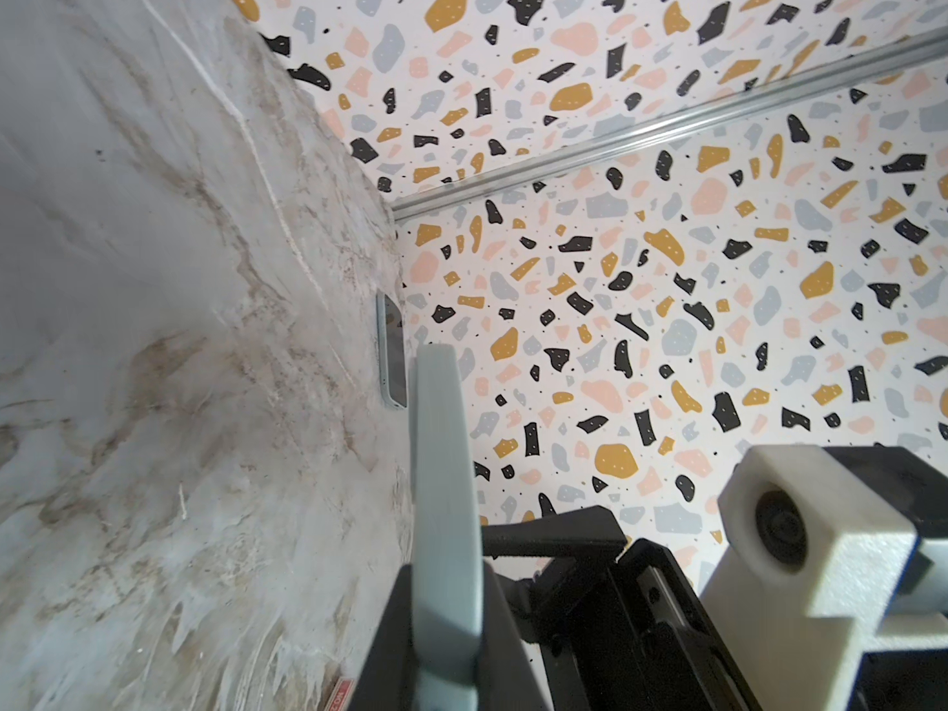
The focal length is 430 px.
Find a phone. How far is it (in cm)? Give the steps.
Position in the image: (386, 309)
Edges: (388, 297), (395, 407)
Apparent size = √((395 − 388)² + (407 − 297)²) = 110 px
Actual size ≈ 15.0 cm
Distance from the camera = focal length × actual size ÷ apparent size = 430 × 15.0 ÷ 110 = 58.6 cm
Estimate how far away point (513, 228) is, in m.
0.801
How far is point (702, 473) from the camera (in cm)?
69.5
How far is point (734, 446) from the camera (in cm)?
69.1
